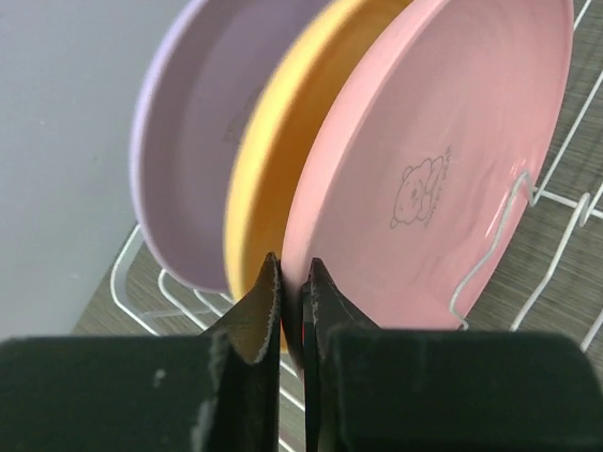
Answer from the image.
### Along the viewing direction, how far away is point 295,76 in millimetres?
approx. 129 millimeters

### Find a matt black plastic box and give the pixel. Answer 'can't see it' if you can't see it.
can't see it

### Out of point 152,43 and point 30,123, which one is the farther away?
point 152,43

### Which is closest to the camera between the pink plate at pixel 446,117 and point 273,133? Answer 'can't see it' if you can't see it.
point 273,133

